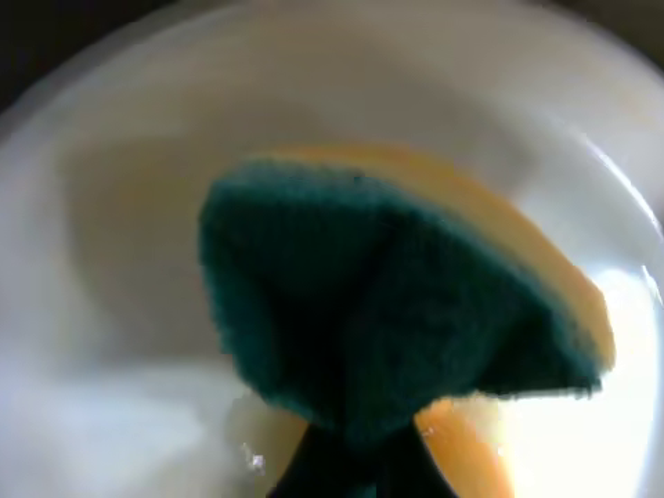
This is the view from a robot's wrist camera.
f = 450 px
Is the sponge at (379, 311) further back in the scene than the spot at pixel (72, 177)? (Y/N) N.
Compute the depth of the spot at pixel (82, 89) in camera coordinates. 9.5 cm or so.
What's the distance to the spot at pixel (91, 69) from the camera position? Around 9.4 cm.
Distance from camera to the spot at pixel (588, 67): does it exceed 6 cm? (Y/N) Y.
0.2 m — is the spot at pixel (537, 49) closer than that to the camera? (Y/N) Y.
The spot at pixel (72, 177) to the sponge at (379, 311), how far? About 7.2 cm, straight-line.
